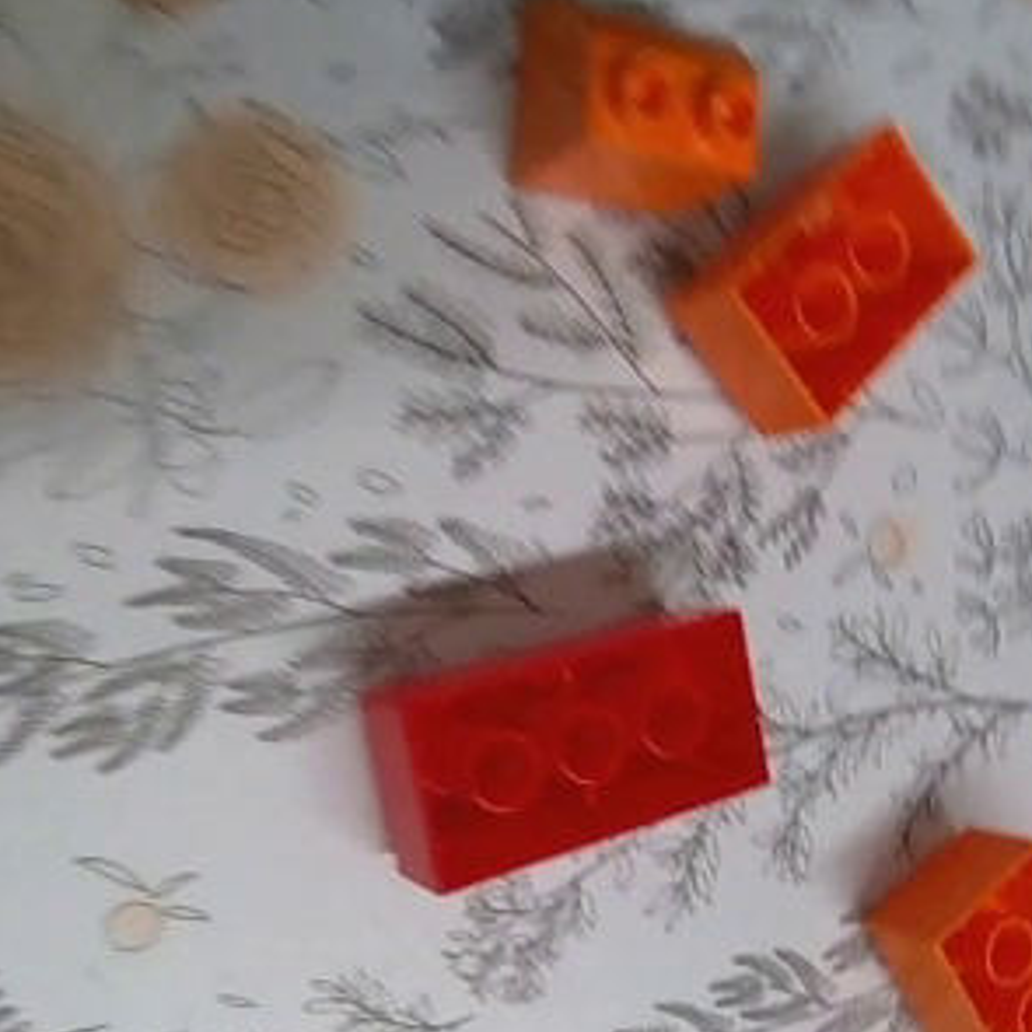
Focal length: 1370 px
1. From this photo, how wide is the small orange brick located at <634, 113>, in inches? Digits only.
1.6
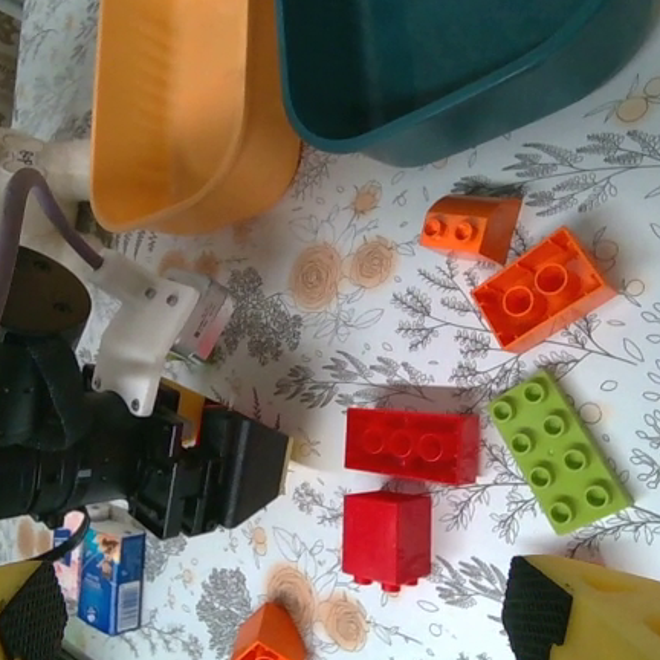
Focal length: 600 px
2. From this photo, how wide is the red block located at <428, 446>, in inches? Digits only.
1.2
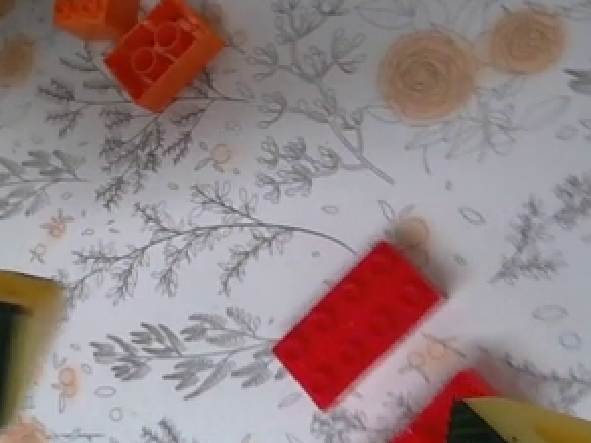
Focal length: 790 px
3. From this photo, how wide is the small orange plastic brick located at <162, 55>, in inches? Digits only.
1.9
